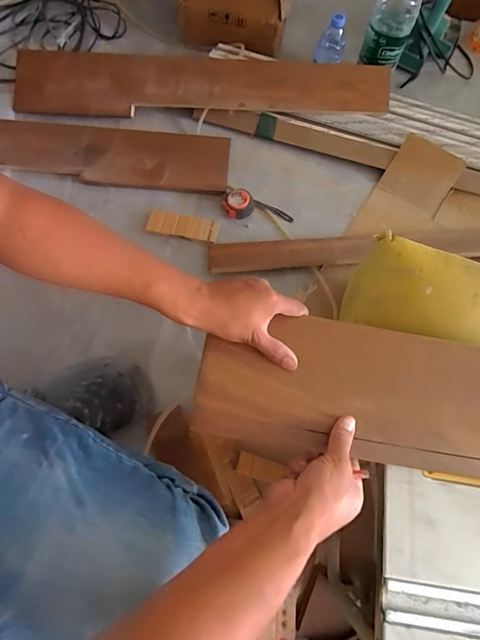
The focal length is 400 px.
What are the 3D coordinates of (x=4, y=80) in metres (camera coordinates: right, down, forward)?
(-0.572, -0.588, 0.901)

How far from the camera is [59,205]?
408 mm

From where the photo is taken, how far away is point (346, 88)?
826 mm

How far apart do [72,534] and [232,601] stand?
0.540 feet

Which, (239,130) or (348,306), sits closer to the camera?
(348,306)

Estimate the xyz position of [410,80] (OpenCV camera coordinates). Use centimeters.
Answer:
(46.4, -65.1, 94.7)

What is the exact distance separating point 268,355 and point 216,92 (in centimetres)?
69.4

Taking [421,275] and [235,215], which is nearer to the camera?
[421,275]

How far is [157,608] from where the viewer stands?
33.4 centimetres

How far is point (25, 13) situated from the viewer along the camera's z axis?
95.1cm

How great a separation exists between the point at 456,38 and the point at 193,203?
0.846m

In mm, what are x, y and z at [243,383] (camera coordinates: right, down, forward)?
(6, 68, 487)

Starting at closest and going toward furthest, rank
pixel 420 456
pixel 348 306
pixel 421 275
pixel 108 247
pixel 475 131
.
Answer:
pixel 108 247 < pixel 420 456 < pixel 421 275 < pixel 348 306 < pixel 475 131

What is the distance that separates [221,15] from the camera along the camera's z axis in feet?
2.872

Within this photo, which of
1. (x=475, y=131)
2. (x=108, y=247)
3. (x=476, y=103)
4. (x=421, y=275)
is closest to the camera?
(x=108, y=247)

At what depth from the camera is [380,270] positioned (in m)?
0.588

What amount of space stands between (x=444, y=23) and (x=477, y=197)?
510 mm

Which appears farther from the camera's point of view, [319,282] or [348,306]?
[319,282]

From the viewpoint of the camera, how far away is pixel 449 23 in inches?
35.79

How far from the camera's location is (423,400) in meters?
0.484

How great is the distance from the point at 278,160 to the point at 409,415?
66.6cm

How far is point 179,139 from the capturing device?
859 millimetres
